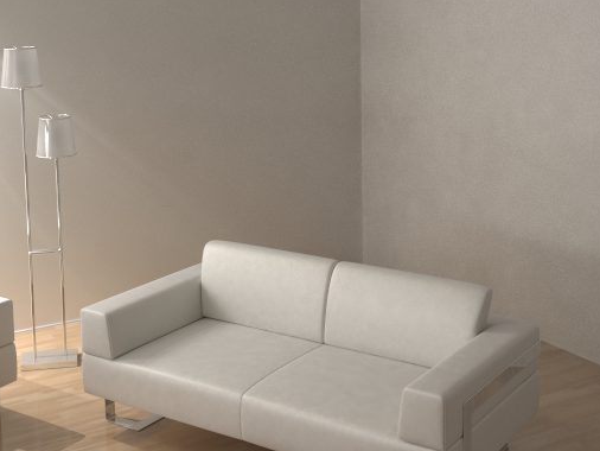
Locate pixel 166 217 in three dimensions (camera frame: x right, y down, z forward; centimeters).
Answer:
(-81, -5, 637)

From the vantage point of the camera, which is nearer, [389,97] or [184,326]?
[184,326]

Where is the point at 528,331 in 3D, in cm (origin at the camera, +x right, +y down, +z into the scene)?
(92, 42, 430)

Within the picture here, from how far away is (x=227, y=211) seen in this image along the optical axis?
6581 mm

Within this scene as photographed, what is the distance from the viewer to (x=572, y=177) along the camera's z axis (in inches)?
213

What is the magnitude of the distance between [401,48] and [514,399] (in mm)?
2889

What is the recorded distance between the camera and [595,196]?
208 inches

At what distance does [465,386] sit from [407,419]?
0.79ft

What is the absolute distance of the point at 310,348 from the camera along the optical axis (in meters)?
4.63

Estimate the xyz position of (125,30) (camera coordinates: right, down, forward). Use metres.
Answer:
(-1.02, -1.14, 5.97)

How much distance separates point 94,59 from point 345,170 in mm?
1933

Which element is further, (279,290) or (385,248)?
(385,248)

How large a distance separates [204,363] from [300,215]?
8.28 ft

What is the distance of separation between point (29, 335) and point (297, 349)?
2051mm

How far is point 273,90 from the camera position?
6571 mm

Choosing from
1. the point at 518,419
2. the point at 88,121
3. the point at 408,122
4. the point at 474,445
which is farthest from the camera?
the point at 408,122

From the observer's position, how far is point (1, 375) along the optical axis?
4.77 m

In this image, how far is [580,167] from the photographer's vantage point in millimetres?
5345

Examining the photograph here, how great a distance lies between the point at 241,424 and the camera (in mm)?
4224

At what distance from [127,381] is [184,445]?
0.38 metres

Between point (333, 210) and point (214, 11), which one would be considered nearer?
point (214, 11)

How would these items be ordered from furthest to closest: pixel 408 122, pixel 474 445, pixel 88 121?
pixel 408 122 > pixel 88 121 > pixel 474 445

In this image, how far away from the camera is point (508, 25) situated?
562cm
